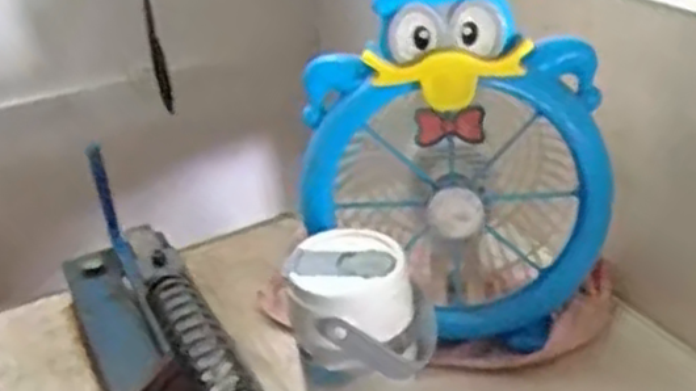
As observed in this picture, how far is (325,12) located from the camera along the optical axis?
1.240m

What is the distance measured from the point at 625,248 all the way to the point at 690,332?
8.0cm

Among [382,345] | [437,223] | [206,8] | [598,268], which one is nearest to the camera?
[382,345]

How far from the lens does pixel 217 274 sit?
2.959 feet

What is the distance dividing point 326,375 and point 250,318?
0.741 feet

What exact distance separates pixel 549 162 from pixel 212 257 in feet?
1.158

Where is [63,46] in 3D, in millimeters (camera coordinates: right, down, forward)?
(-354, -185, 1121)

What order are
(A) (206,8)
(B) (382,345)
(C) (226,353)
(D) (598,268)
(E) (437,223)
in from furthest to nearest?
(A) (206,8) → (D) (598,268) → (E) (437,223) → (B) (382,345) → (C) (226,353)

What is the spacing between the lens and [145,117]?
121.0 centimetres

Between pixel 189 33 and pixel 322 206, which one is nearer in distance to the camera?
pixel 322 206

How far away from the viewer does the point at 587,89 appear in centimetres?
66.4

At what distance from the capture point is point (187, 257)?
937mm

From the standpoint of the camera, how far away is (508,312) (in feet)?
2.360

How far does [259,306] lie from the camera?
84.2cm

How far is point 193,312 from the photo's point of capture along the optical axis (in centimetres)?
55.8

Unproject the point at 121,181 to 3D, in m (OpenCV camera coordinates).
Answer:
(-0.307, -0.019, 1.229)

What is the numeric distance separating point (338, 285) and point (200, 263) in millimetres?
372

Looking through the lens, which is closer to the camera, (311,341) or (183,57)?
(311,341)

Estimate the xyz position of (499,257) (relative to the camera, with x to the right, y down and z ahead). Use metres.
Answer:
(0.132, 0.054, 0.804)

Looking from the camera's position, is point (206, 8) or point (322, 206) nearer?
point (322, 206)

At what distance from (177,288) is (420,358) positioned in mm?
166

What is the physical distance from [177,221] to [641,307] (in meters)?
0.729

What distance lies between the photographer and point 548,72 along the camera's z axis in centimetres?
65.7
